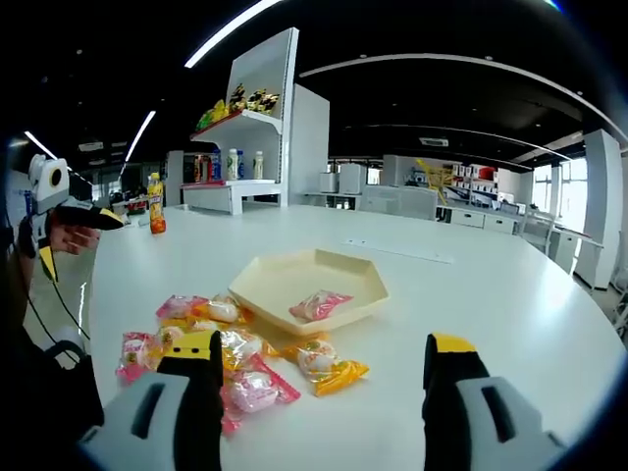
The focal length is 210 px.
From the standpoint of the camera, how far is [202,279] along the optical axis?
306 millimetres

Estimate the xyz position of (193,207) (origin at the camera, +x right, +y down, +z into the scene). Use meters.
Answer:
(-0.879, -0.192, 1.196)

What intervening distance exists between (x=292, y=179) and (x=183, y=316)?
2.79 m

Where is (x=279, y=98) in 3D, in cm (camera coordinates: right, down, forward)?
(-27.1, -84.1, 104.3)

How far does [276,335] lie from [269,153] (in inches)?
45.53

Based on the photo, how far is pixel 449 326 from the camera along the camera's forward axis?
20.7 centimetres

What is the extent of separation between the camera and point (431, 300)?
270 millimetres

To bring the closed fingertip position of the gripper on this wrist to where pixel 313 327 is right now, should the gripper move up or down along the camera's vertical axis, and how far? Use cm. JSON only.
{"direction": "down", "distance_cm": 3.1}

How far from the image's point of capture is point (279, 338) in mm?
196

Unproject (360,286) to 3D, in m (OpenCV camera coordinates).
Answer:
(0.057, 0.077, 0.306)

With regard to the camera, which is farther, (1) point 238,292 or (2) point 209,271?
(2) point 209,271

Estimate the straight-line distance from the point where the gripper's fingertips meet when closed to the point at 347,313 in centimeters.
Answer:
7.5

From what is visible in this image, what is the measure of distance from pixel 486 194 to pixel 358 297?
776.5 cm

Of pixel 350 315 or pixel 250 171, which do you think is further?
pixel 250 171

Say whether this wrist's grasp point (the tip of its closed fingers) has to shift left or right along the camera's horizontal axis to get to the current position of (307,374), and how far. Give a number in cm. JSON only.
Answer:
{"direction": "left", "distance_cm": 2.5}

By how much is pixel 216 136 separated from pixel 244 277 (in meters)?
1.33

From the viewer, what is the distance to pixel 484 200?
5.52 meters

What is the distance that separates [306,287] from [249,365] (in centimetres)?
17.4

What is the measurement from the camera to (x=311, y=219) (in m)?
0.87

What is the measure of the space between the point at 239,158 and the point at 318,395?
1.36 metres

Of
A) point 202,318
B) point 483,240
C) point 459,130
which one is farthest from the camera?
point 459,130

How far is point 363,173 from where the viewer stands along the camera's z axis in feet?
8.56

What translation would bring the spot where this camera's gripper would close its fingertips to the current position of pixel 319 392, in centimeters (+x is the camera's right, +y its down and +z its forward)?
(-1.4, 7.0, 0.2)

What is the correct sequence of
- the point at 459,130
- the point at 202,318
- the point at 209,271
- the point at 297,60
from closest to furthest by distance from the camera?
the point at 202,318 < the point at 209,271 < the point at 297,60 < the point at 459,130

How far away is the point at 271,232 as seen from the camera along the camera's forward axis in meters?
0.64

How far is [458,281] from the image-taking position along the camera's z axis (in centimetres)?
32.2
